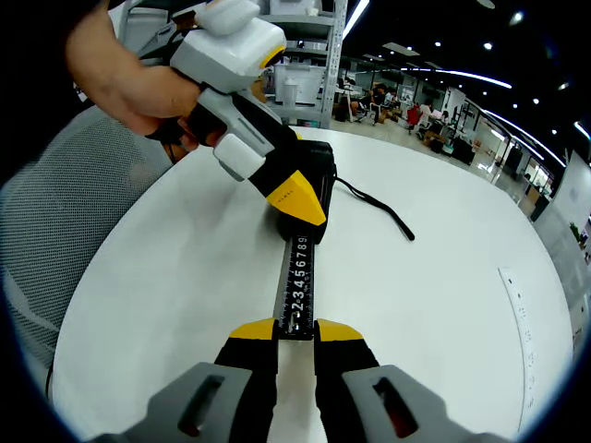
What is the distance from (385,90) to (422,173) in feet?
18.36

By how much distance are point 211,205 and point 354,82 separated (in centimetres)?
530.1

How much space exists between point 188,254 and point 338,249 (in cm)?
15.1

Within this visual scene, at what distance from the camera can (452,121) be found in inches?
135.81

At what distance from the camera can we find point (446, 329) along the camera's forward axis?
131 mm

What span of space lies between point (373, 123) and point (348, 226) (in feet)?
15.94

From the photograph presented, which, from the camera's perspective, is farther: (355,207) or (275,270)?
(355,207)

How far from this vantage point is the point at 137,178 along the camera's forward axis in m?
0.24

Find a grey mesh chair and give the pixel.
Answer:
(84,212)

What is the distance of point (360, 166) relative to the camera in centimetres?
34.4

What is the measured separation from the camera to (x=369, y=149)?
43.1cm

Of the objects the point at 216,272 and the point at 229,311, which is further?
the point at 216,272

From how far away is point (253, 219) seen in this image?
0.707 ft

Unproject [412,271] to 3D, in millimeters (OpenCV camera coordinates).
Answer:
(120, 46, 180)

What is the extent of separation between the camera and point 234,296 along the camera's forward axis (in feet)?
0.48

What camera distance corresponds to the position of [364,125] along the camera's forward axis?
12.613 ft

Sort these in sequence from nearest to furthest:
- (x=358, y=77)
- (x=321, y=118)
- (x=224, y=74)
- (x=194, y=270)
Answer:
(x=224, y=74)
(x=194, y=270)
(x=321, y=118)
(x=358, y=77)

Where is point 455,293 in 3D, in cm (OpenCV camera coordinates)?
(17.7, 7.4, 16.0)
